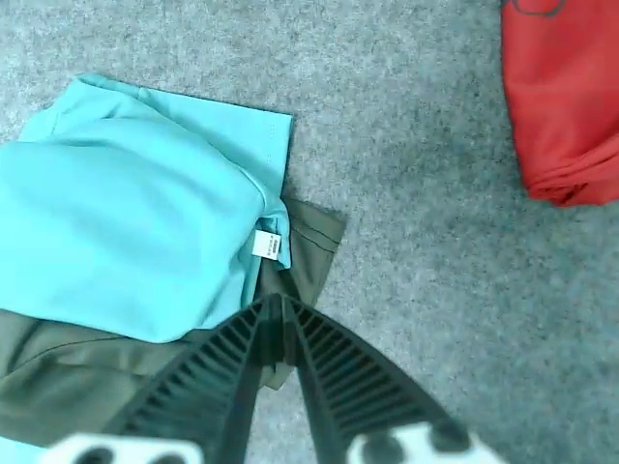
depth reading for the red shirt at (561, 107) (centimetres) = 21.4
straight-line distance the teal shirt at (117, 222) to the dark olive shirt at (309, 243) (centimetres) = 9.5
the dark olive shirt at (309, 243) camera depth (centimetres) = 23.5
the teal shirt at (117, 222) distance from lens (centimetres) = 20.0
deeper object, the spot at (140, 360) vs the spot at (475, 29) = spot at (475, 29)
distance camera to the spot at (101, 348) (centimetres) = 19.7
